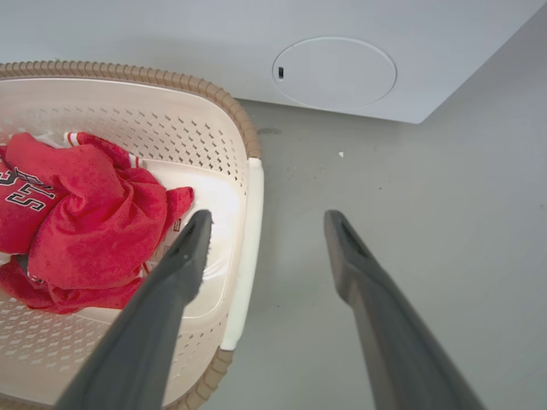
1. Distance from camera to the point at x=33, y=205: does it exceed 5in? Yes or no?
yes
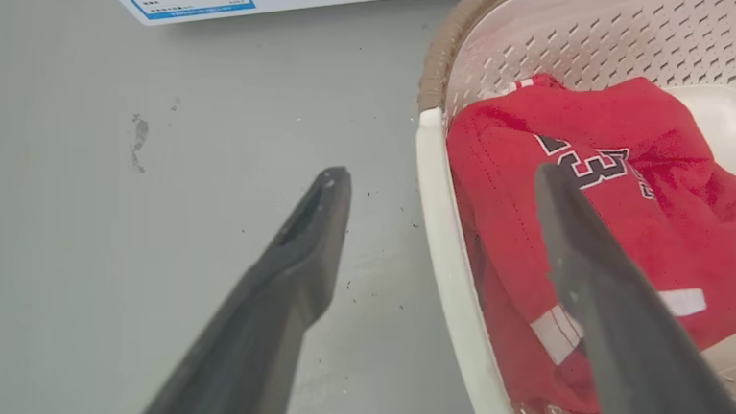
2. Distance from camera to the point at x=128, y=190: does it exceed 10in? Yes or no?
yes
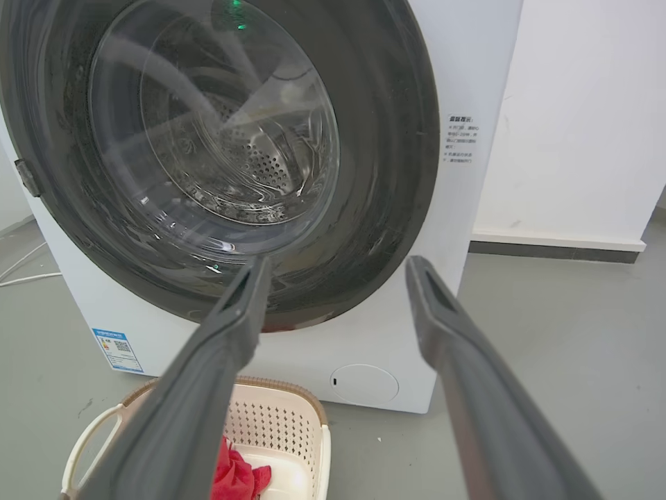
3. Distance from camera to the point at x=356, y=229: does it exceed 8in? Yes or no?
yes
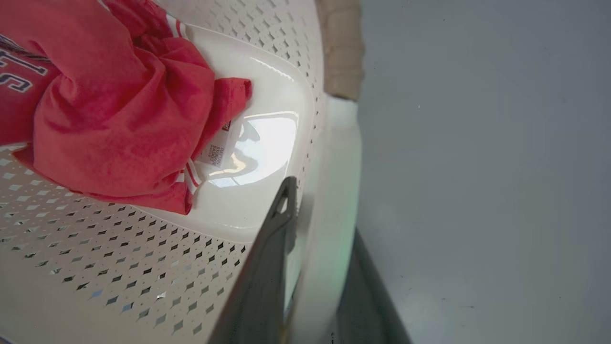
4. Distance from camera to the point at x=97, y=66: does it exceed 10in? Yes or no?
no
